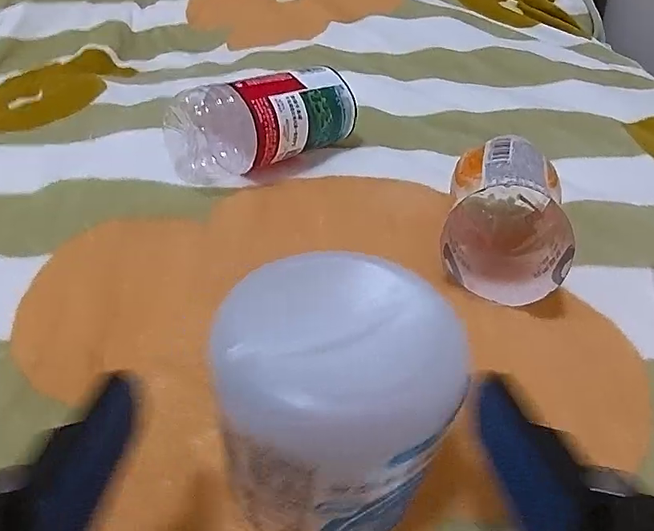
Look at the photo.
I'm checking: the spot at pixel x=114, y=409 further than 6 inches from the camera?
Answer:
no
Quick check: how far is the spot at pixel x=379, y=137 from the spot at pixel x=473, y=347? Roughly is fine.
Answer:
roughly 8 inches
Identify the one closer to the camera: the spot at pixel x=19, y=149 or the spot at pixel x=473, y=347.
Answer:
The nearer one is the spot at pixel x=473, y=347.
Checking: how far is the spot at pixel x=316, y=64 from my camera right now? Roughly is fine.
Answer:
Estimated at 18 inches.
For this photo, is the spot at pixel x=583, y=81 or the spot at pixel x=379, y=137 closer to the camera?
Answer:
Going with the spot at pixel x=379, y=137.
Camera distance of the spot at pixel x=31, y=176? Roughly is fine.
Answer:
Estimated at 12 inches.
Estimate, in the real 3D scene, the distance from the spot at pixel x=583, y=81 to the spot at pixel x=114, y=409. Roughly is fine.
Answer:
They're about 19 inches apart.
